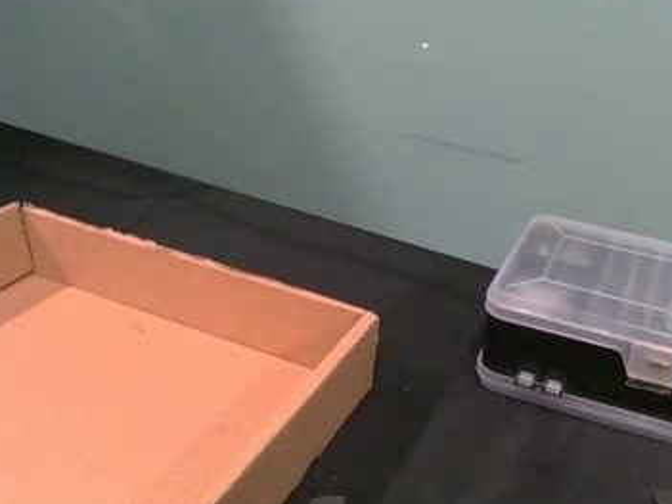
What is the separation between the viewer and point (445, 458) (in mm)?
305

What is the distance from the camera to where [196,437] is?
31.3cm

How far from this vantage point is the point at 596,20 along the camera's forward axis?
0.597 metres

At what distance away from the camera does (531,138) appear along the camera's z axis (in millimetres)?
674

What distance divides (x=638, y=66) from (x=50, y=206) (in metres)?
0.452

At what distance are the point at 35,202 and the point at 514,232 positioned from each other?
0.429 m

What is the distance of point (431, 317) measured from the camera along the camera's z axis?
0.391m

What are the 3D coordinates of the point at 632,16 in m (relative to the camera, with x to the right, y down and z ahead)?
(0.239, -0.190, 0.580)

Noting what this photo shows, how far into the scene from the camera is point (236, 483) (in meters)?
0.242

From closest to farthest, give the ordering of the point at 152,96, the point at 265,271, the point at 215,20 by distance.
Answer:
1. the point at 265,271
2. the point at 215,20
3. the point at 152,96

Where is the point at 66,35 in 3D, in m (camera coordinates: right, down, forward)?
(-0.313, -0.255, 0.936)

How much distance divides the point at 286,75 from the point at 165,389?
1.682 ft

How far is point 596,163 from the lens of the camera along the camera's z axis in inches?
25.59

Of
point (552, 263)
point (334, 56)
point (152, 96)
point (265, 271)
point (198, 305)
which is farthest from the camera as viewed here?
point (152, 96)

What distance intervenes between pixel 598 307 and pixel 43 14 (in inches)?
32.66

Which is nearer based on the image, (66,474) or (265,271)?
(66,474)

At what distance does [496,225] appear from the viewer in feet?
2.404

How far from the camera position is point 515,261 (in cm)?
34.7

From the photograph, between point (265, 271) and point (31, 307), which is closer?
point (31, 307)

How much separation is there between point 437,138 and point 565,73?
145 millimetres

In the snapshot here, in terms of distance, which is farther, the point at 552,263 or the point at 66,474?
the point at 552,263

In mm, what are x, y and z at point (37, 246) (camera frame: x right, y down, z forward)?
(-150, -3, 406)

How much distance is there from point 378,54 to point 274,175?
20.2 centimetres
